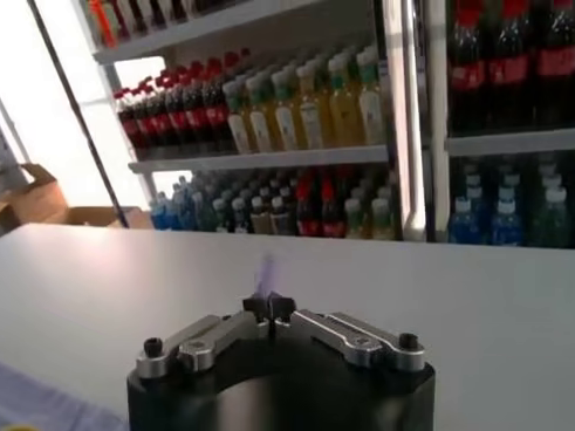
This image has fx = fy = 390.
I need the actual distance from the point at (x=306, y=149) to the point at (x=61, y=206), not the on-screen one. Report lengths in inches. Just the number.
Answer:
87.8
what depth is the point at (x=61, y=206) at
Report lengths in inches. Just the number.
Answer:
100.3
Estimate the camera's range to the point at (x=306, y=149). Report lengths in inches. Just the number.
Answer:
39.1
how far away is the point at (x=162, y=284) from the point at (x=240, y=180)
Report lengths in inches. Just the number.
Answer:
34.8
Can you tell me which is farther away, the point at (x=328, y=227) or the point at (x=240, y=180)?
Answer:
point at (x=240, y=180)
